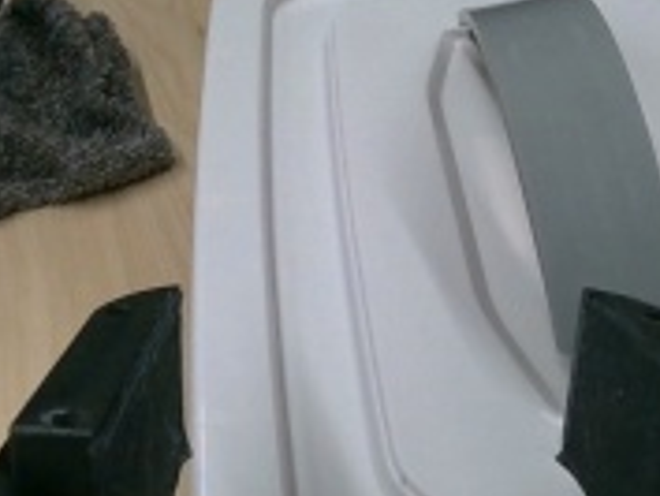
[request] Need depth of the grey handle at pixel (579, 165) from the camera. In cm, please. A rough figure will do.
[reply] Approx. 15 cm
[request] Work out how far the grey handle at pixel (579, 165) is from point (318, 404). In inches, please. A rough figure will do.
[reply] Approx. 3 in
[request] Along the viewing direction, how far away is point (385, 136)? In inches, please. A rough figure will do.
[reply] Approx. 8 in
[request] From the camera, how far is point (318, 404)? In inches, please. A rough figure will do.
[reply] Approx. 6 in
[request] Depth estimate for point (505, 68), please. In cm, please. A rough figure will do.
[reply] Approx. 17 cm
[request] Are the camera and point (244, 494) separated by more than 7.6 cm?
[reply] Yes
